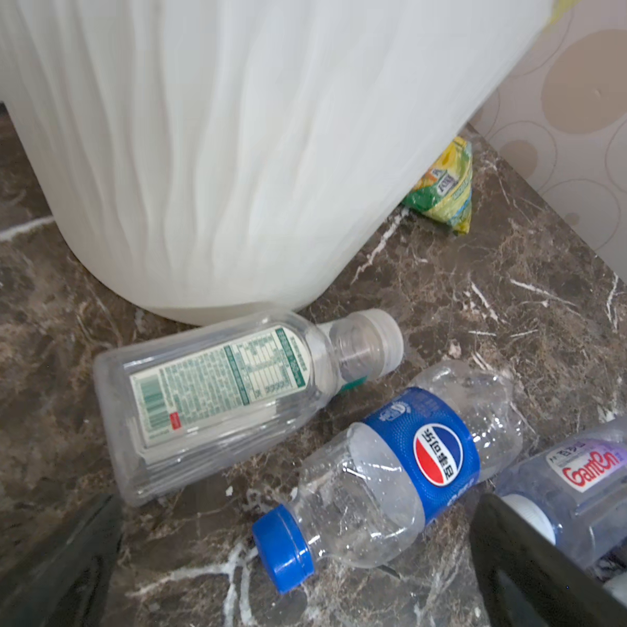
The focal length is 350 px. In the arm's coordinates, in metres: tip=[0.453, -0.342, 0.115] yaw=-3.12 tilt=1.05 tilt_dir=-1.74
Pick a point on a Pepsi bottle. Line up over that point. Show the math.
Pepsi bottle: at (381, 479)
Where the gripper would land: (228, 531)
Gap right in the picture ≈ 0.061 m
Gap up in the picture ≈ 0.018 m
Picture right, in the arm's axes = (cos(yaw), sin(yaw)) = (cos(-3.12), sin(-3.12)) = (-1.000, -0.022)
Picture up, in the arm's axes = (-sin(yaw), cos(yaw)) = (0.022, -1.000)
Move = gap right * picture right + gap up * picture up = 0.061 * (-1.000, -0.022) + 0.018 * (0.022, -1.000) = (-0.061, -0.019) m
New position = tip + move = (0.453, -0.342) + (-0.061, -0.019) = (0.392, -0.361) m
Length of the move = sqrt((-0.061)^2 + (-0.019)^2) = 0.064 m
Lined up to begin with (within 0.02 m)? 0.064 >= 0.02, so no
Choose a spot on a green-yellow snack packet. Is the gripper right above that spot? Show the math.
Green-yellow snack packet: at (437, 197)
Where the gripper would land: (228, 531)
Gap right in the picture ≈ 0.170 m
Gap up in the picture ≈ 0.254 m
Picture right, in the arm's axes = (cos(yaw), sin(yaw)) = (cos(-3.12), sin(-3.12)) = (-1.000, -0.022)
Picture up, in the arm's axes = (-sin(yaw), cos(yaw)) = (0.022, -1.000)
Move = gap right * picture right + gap up * picture up = 0.170 * (-1.000, -0.022) + 0.254 * (0.022, -1.000) = (-0.164, -0.258) m
New position = tip + move = (0.453, -0.342) + (-0.164, -0.258) = (0.289, -0.600) m
Length of the move = sqrt((-0.164)^2 + (-0.258)^2) = 0.306 m
Lined up (within 0.02 m)? 0.306 >= 0.02, so no
